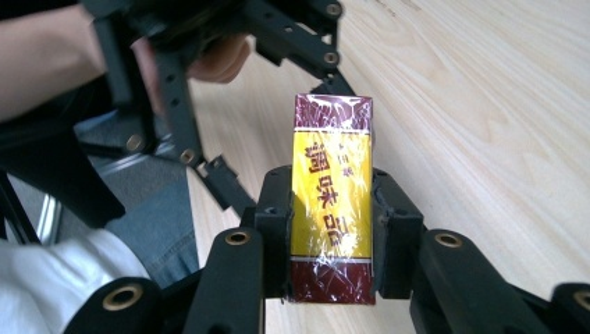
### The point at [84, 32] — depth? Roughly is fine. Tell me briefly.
The point at [84, 32] has a depth from the camera of 21 centimeters.

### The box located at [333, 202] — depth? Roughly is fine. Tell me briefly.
The box located at [333, 202] has a depth from the camera of 9 centimeters.

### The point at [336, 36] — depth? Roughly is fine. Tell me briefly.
The point at [336, 36] has a depth from the camera of 15 centimeters.

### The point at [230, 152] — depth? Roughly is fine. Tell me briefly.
The point at [230, 152] has a depth from the camera of 28 centimeters.

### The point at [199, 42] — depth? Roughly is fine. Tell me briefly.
The point at [199, 42] has a depth from the camera of 14 centimeters.

